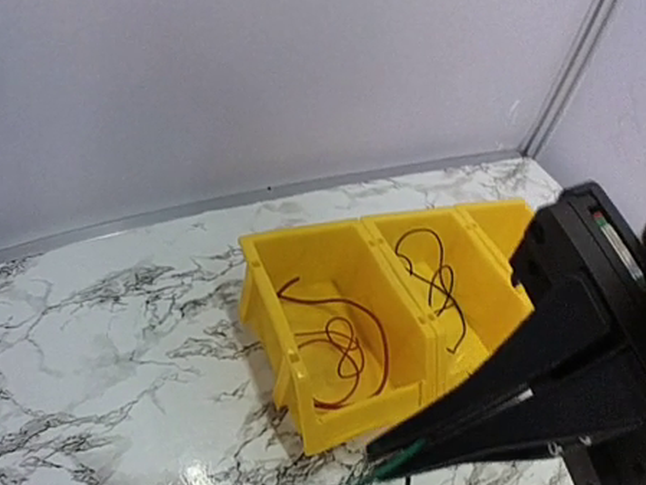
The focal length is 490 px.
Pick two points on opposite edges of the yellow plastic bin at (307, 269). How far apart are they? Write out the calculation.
True size ≈ 12.9 cm
Opposite edges: (266, 351), (410, 293)
Apparent size = √((410 - 266)² + (351 - 293)²) = 155 px
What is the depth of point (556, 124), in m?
0.775
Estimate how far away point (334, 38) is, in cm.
47.3
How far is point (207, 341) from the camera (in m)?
0.423
